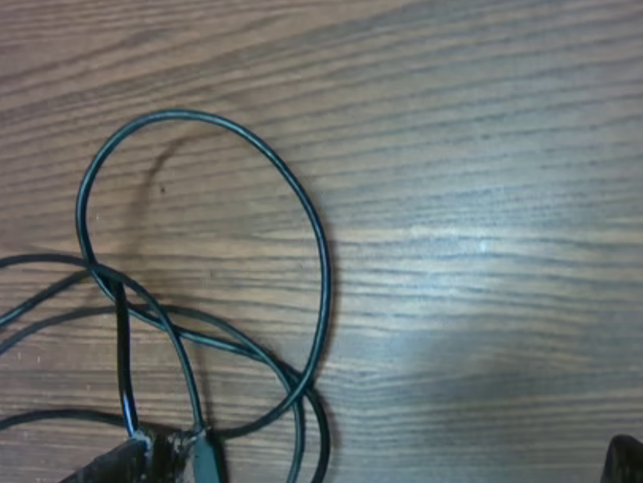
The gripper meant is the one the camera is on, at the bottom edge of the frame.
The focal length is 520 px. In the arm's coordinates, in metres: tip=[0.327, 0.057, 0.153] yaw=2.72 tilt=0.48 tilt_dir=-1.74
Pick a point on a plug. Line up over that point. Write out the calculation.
Plug: pixel (206, 455)
Where the gripper would land: (442, 354)
Offset right in the image ≈ -0.122 m
Offset up in the image ≈ -0.054 m
Image right, in the arm's axes = (cos(yaw), sin(yaw)) = (cos(2.72), sin(2.72)) = (-0.912, 0.409)
Image up, in the arm's axes = (-sin(yaw), cos(yaw)) = (-0.409, -0.912)
Move = offset right × image right + offset up × image up = -0.122 × (-0.912, 0.409) + (-0.054) × (-0.409, -0.912) = (0.133, -0.001) m
New position = tip + move = (0.327, 0.057) + (0.133, -0.001) = (0.460, 0.056) m
Length of the move = √(0.133² + (-0.001)²) = 0.133 m
Lined up already (within 0.02 m)? 0.133 ≥ 0.02, so no
